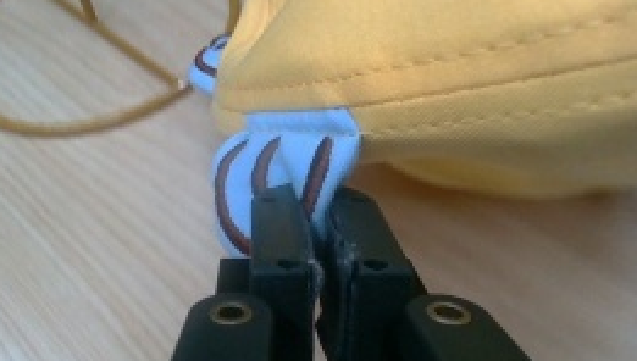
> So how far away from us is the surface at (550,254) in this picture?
Approximately 0.202 m
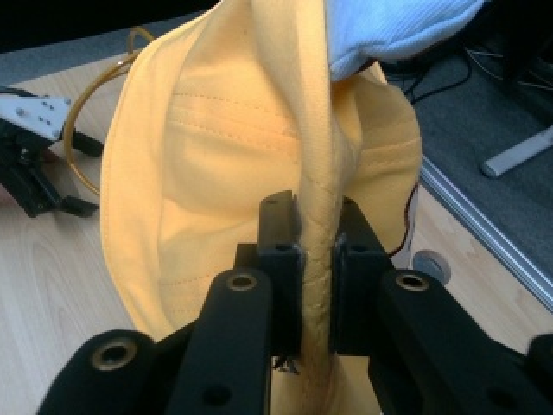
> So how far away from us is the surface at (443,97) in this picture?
Approximately 1.621 m
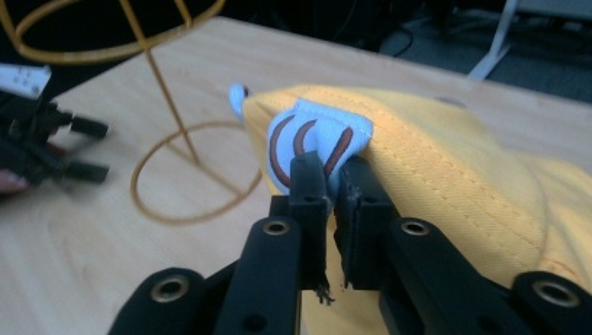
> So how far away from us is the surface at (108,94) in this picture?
Approximately 0.517 m
